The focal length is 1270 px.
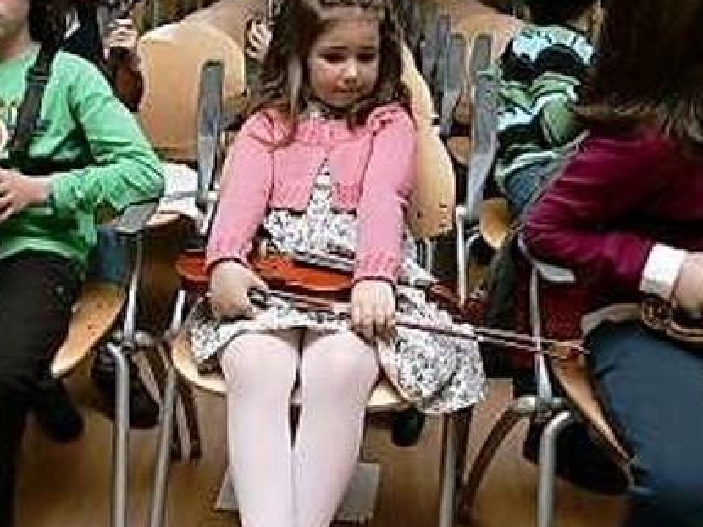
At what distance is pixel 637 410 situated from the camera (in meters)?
1.84

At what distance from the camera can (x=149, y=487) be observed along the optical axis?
8.27 feet

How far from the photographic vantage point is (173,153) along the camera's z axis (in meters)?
3.09

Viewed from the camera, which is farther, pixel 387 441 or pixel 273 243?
pixel 387 441

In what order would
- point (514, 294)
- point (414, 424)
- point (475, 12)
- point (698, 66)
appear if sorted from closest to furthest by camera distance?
point (698, 66) < point (514, 294) < point (414, 424) < point (475, 12)

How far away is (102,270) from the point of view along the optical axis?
253 centimetres

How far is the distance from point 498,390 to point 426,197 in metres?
0.86

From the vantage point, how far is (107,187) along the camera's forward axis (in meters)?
2.18

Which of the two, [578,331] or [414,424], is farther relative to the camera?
[414,424]

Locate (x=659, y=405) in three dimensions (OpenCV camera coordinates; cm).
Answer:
(43, 20, 183)

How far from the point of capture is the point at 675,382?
186 centimetres

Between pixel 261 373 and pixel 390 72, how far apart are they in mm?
668

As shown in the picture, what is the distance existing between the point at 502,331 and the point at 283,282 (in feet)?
1.23

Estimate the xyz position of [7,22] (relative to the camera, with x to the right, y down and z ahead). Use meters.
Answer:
(-0.62, -0.44, 2.24)

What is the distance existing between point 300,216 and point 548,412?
1.87ft

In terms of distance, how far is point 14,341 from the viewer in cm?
203

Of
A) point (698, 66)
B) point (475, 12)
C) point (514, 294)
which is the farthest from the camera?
point (475, 12)

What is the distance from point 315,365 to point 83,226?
56 centimetres

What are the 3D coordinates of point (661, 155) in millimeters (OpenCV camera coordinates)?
(451, -160, 1900)

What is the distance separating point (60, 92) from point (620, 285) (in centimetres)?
104

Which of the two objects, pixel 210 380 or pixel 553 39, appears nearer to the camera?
pixel 210 380

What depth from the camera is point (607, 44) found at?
1.97 m

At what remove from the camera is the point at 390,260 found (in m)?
2.11
